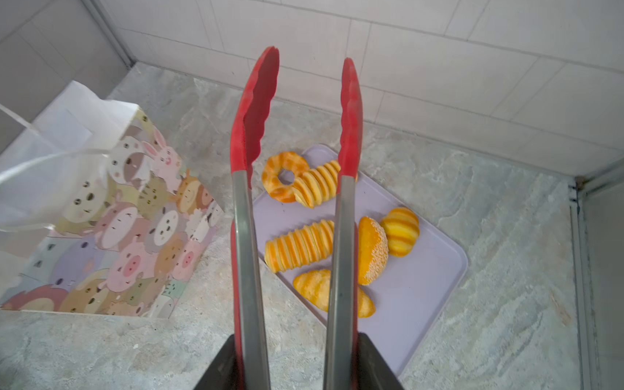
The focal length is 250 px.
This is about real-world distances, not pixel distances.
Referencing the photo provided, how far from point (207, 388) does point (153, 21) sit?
30.98 inches

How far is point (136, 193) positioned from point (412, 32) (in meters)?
0.49

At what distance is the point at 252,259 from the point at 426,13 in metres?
0.49

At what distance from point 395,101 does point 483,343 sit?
0.46 m

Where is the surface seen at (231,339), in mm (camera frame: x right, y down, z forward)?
(-28, 48, 82)

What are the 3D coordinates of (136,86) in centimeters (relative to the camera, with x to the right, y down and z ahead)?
(-48.0, -27.5, 65.6)

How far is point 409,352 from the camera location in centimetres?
40.1

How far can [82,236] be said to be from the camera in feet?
0.73

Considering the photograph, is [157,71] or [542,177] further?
[157,71]

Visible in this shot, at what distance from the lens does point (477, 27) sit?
42.1 cm

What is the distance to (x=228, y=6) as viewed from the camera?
0.51 metres

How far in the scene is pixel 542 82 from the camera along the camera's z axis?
1.487 feet

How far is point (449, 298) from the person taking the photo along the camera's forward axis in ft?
1.42

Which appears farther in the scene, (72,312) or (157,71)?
(157,71)

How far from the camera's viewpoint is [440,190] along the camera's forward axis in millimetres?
536

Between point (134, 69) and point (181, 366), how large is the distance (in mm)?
728

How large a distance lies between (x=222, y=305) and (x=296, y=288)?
13.8cm

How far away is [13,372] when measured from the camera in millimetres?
367

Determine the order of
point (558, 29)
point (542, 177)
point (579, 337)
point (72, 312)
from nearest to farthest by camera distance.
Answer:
point (72, 312)
point (558, 29)
point (579, 337)
point (542, 177)

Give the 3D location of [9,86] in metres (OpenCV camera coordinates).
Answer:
(-0.652, -0.221, 0.501)

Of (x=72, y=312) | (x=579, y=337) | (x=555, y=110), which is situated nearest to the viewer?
(x=72, y=312)

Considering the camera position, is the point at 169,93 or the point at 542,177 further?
the point at 169,93

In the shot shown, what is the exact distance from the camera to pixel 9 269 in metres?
0.18
